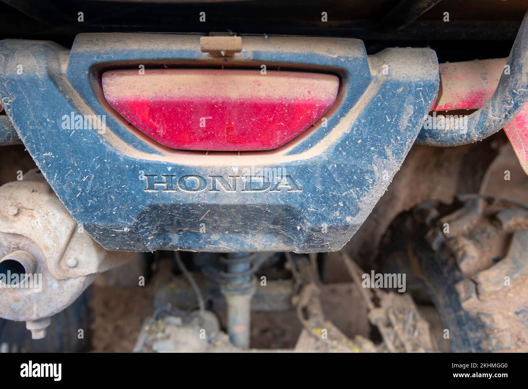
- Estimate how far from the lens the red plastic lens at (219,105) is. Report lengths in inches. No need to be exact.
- Estimated at 15 inches.
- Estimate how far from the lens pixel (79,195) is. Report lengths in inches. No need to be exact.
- Estimated at 16 inches.
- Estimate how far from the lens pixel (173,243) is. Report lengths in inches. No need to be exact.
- Estimated at 17 inches.
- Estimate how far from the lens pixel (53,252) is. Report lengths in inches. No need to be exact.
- Estimated at 17 inches.
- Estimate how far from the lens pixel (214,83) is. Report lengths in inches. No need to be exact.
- Estimated at 15 inches.
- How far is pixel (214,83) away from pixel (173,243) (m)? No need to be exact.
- Approximately 0.14 metres.
